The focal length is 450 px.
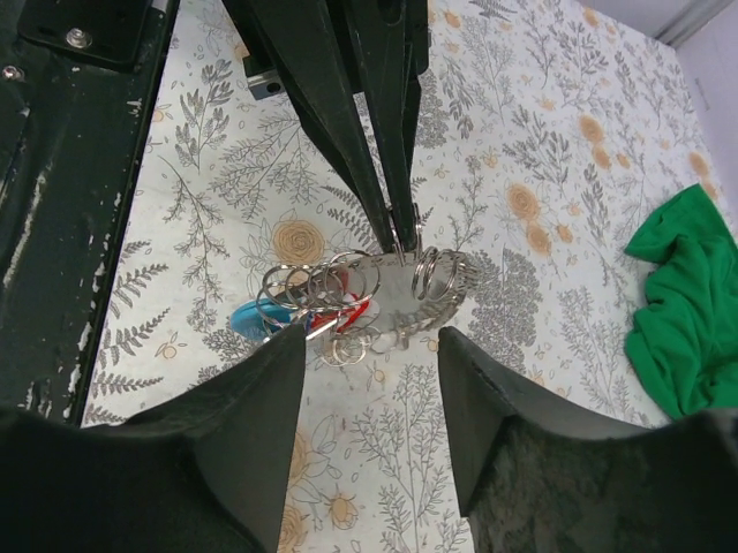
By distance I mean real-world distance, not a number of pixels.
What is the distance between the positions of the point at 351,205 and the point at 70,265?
195 mm

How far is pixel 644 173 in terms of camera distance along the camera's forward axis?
0.551 meters

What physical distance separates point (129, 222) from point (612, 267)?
0.442 metres

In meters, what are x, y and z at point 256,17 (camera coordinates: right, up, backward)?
(-0.034, 0.077, -0.130)

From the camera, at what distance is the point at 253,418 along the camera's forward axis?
0.278 feet

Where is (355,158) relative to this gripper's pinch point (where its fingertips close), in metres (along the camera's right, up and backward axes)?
(-0.005, 0.060, -0.002)

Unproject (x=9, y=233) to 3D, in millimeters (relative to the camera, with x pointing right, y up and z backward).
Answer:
(-212, 28, -260)

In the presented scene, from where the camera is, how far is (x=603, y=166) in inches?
20.53

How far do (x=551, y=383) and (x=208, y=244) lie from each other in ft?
0.967

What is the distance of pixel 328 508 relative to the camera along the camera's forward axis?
0.910ft

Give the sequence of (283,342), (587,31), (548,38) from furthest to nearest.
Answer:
(587,31), (548,38), (283,342)

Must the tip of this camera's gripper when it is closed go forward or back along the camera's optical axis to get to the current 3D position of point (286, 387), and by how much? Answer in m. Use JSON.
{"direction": "back", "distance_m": 0.035}

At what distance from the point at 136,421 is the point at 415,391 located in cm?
27.0

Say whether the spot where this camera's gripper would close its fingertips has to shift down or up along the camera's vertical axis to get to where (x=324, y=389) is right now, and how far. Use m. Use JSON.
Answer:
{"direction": "down", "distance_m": 0.054}

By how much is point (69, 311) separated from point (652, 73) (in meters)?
0.776

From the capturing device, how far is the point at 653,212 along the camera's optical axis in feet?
1.721

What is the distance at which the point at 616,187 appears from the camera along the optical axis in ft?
1.693

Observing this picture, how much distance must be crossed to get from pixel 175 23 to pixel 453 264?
1.074 feet

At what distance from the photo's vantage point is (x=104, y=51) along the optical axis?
31.6cm

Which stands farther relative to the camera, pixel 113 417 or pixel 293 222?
pixel 293 222

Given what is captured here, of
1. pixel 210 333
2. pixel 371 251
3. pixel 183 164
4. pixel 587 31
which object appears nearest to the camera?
pixel 210 333

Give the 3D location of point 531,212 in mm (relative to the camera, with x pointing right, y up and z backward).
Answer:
(155, 68, -444)

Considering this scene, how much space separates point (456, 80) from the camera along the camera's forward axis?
18.49 inches

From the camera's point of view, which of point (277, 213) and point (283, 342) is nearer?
point (283, 342)

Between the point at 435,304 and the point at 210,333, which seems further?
the point at 210,333

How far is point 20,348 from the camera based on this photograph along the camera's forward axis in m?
0.243

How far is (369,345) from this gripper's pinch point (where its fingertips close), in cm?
17.2
